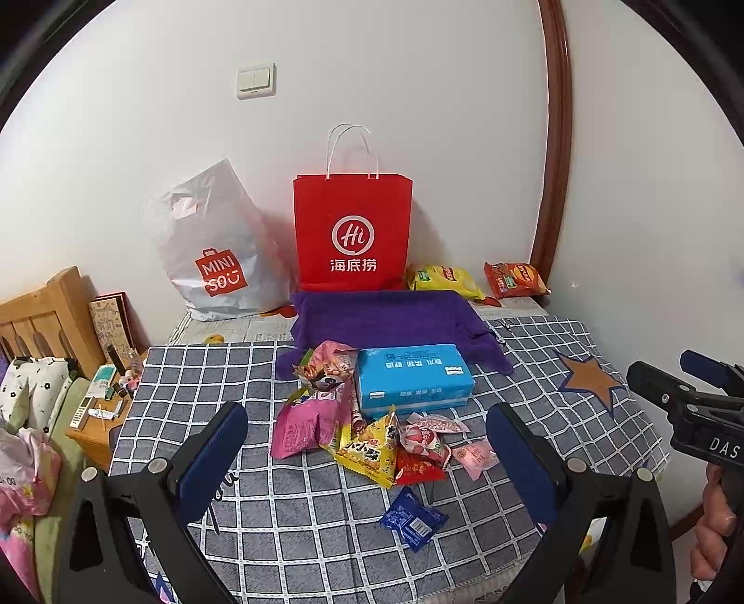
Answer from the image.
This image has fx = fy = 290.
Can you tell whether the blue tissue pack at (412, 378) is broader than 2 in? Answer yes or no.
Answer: yes
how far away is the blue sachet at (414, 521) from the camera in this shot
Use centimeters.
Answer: 23.9 cm or so.
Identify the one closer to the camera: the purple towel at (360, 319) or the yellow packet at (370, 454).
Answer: The nearer one is the yellow packet.
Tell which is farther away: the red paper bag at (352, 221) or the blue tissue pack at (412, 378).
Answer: The more distant is the red paper bag.
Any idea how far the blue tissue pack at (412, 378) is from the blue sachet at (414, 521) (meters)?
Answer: Just about 0.180 m.
